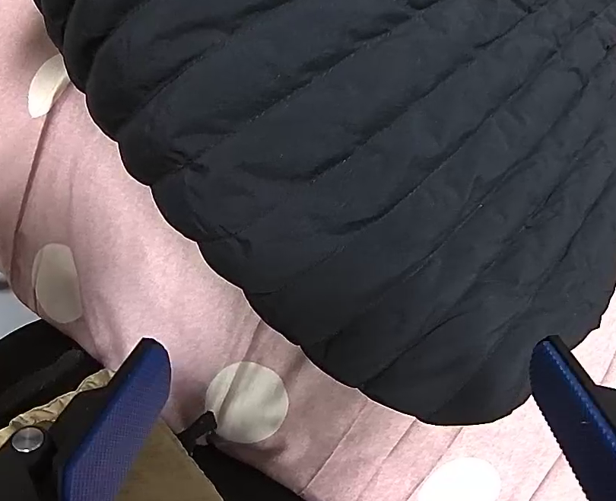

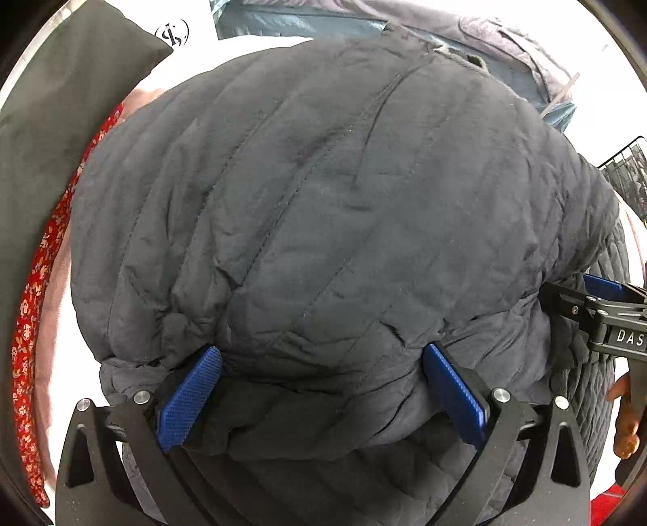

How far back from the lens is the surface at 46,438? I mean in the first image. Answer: 0.07 meters, roughly.
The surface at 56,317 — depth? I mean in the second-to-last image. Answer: The depth is 0.35 meters.
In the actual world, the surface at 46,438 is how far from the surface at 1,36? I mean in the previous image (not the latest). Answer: I get 0.45 meters.
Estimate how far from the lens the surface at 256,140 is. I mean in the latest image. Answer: I'd say 0.09 meters.
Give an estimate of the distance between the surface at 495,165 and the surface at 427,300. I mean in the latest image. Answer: About 0.07 meters, straight-line.
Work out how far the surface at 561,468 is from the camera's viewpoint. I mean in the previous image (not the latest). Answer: Looks like 0.31 meters.
